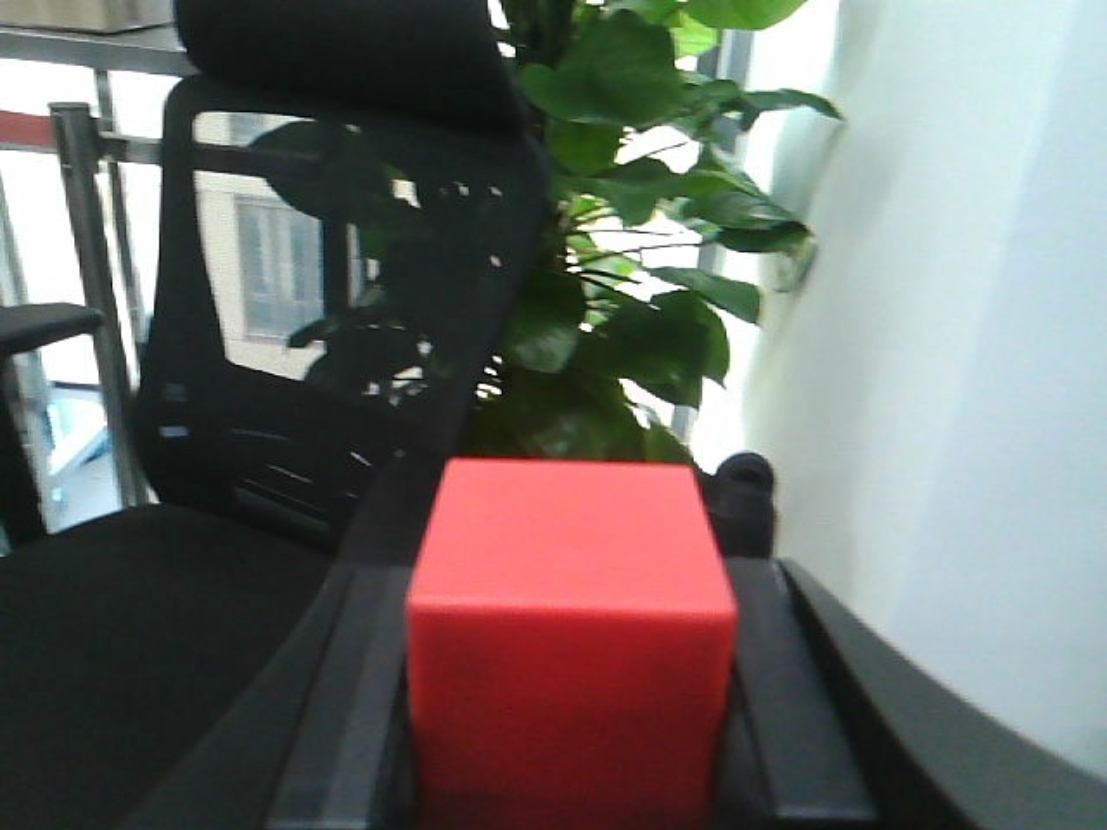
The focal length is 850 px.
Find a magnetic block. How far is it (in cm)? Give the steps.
Pixel: (575, 612)
Endpoints: (409, 644), (732, 644)
Apparent size = 732 - 409 = 323 px
Physical size ≈ 3.0 cm
Depth = focal length · physical size / apparent size = 850 · 3.0 / 323 = 7.9 cm
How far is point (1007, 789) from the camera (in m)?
0.06
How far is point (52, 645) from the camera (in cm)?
83.8
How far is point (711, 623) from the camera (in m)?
0.08
